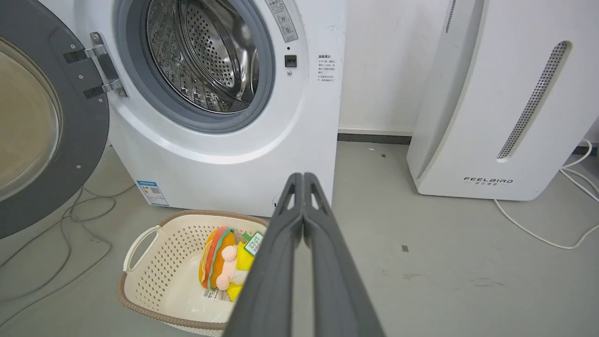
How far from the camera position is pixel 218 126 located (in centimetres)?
55.6

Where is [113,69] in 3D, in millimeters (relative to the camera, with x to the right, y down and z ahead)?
(-415, -214, 503)

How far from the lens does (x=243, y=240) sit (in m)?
0.58

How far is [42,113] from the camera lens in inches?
15.92

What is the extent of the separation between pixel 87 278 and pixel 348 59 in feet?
3.59

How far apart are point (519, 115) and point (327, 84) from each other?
1.709 ft

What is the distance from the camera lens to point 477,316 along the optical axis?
0.51m

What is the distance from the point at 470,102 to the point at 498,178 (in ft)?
1.00

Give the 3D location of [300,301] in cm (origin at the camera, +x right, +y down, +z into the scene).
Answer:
(0.5, 32.1, 53.7)

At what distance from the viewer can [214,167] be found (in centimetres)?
61.5

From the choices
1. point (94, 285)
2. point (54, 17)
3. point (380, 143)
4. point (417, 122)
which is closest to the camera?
point (54, 17)

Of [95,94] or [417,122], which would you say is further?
[417,122]

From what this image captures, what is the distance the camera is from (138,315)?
0.53m

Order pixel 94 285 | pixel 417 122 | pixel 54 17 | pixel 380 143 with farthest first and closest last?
pixel 380 143, pixel 417 122, pixel 94 285, pixel 54 17

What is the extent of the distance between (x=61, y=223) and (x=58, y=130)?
575 mm

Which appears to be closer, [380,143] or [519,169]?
[519,169]

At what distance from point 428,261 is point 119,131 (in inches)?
35.32

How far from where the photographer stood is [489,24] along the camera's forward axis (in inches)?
18.13

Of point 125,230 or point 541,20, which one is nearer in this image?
point 541,20

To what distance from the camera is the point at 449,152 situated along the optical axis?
0.66m

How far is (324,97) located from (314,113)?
38mm

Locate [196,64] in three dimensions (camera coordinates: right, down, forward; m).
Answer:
(-0.336, -0.334, 0.754)

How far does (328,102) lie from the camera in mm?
455
